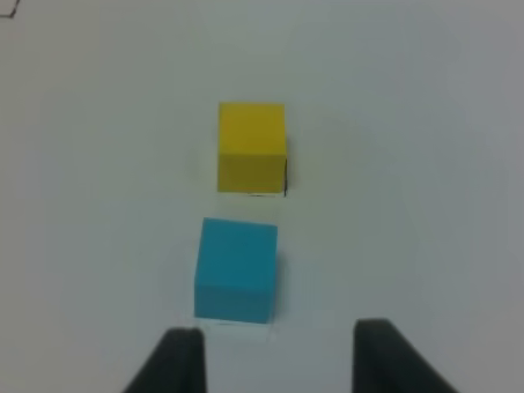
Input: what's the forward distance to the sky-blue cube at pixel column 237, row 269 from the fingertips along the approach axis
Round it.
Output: 9 in
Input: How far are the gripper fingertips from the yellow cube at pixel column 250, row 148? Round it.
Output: 12 in
